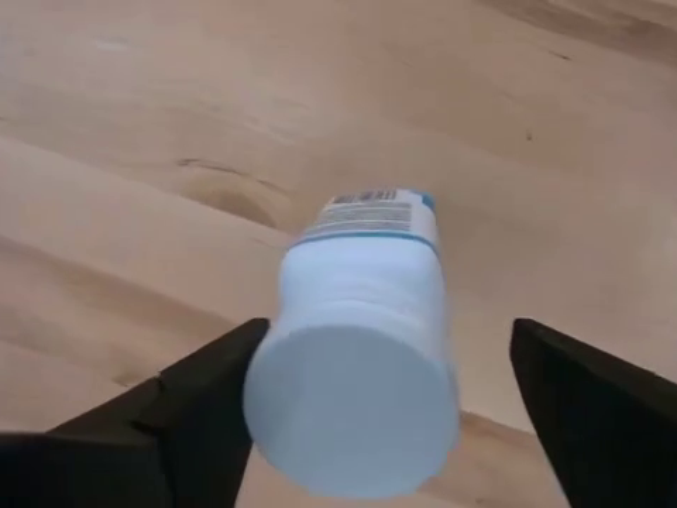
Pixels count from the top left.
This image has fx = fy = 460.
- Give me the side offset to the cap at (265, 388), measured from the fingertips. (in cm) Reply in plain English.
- About 2.6 centimetres to the left.
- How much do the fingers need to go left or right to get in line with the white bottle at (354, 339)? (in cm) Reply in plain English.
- About 1.0 centimetres to the left.
